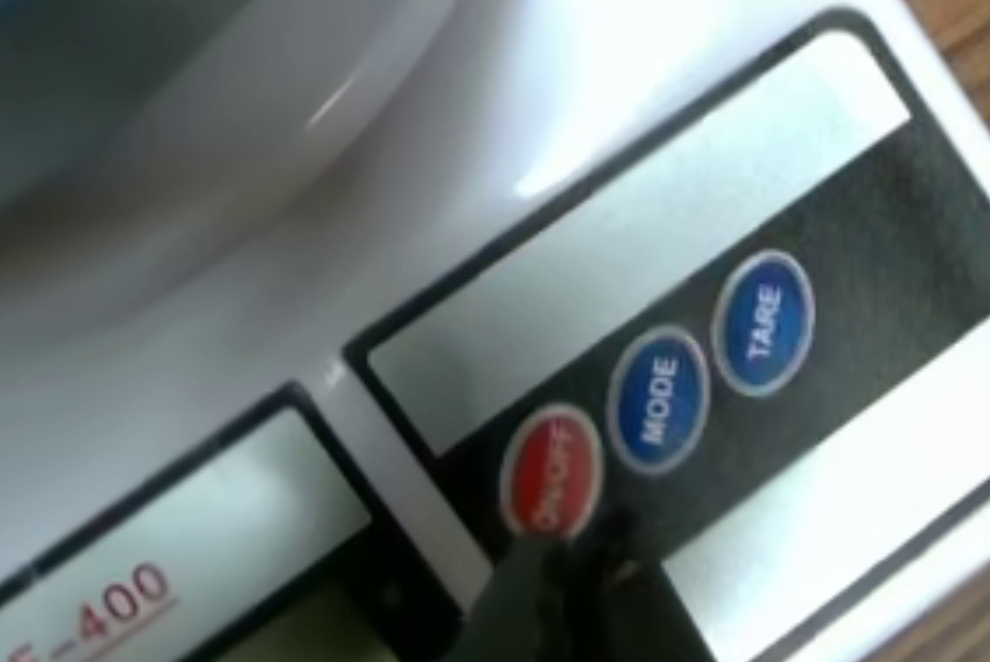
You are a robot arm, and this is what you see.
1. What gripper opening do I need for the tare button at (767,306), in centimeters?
1 cm
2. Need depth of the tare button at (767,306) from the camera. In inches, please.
5 in
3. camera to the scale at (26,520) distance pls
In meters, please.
0.12 m
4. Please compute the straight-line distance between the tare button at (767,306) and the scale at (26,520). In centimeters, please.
8 cm
